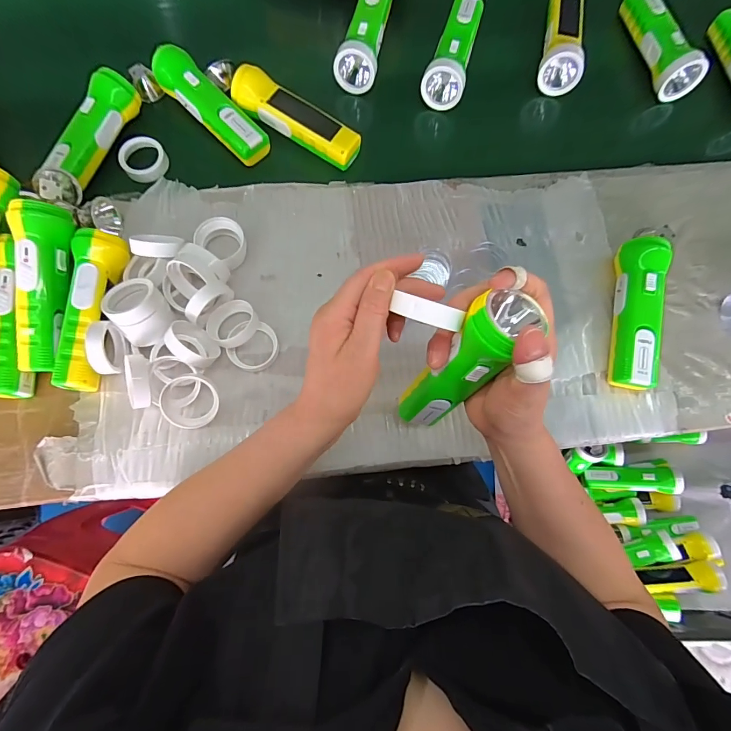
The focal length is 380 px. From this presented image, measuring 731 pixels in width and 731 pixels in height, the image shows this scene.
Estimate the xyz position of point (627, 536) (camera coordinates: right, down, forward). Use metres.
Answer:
(0.498, 0.327, 0.716)

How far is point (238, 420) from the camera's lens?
39.0 cm

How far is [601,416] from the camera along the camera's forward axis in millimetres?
412

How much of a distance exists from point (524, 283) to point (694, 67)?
1.410 ft

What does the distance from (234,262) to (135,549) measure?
0.288 metres

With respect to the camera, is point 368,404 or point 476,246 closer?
point 368,404

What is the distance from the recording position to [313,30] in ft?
1.826

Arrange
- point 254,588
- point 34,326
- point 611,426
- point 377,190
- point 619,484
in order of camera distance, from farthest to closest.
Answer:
point 619,484 → point 377,190 → point 611,426 → point 34,326 → point 254,588

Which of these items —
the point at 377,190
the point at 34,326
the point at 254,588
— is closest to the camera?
the point at 254,588

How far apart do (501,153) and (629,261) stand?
226 mm

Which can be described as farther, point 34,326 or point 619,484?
point 619,484

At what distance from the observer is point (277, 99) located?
0.450 metres

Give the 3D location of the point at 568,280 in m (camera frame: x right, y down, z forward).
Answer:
(0.230, -0.095, 0.440)

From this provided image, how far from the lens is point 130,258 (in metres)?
0.414

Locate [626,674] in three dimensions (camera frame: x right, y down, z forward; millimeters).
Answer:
(138, 164, 196)

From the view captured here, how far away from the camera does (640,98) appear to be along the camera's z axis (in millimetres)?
502

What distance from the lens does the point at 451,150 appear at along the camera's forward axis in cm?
51.9

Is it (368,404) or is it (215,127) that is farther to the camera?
(215,127)

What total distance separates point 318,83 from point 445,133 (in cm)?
22.6

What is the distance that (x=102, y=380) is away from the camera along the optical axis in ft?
1.305

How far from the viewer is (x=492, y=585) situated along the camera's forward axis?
204 mm

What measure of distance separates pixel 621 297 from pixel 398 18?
0.485 m

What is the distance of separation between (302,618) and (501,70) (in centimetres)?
64.3
